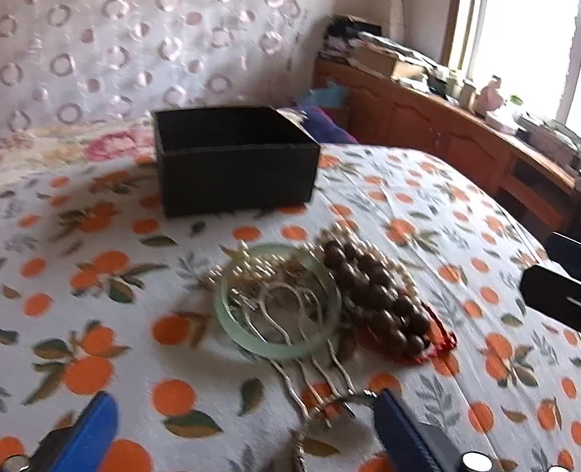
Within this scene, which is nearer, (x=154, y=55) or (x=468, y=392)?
(x=468, y=392)

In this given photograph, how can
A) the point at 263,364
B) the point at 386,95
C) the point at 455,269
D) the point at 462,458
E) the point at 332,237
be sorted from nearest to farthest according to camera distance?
1. the point at 462,458
2. the point at 263,364
3. the point at 332,237
4. the point at 455,269
5. the point at 386,95

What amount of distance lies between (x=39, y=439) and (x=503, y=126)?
64.86 inches

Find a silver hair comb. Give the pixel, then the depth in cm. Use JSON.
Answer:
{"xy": [302, 366], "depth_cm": 16.7}

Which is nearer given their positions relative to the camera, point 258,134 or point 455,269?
point 455,269

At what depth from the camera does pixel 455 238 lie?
1.015ft

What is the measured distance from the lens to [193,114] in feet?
1.078

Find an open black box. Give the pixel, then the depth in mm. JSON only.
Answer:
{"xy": [236, 159], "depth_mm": 248}

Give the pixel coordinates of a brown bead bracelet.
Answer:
[379, 294]

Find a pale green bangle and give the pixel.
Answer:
[280,305]

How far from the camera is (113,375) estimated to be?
14.3cm

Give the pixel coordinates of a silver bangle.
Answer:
(335, 460)

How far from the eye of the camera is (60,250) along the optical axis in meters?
0.210

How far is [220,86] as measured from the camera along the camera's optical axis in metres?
2.005

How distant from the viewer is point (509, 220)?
1.269 ft

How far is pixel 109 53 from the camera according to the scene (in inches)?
61.62

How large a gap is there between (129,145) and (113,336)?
104.2cm

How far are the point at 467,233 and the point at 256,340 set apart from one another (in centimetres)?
26.8

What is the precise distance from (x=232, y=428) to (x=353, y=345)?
84 millimetres

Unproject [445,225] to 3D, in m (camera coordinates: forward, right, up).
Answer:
(0.326, 0.161, 0.016)

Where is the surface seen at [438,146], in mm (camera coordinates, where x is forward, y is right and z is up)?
(1467, 699, 443)

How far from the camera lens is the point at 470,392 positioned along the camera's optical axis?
16.9 centimetres

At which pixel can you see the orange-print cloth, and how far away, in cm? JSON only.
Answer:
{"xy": [27, 344], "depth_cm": 14.3}
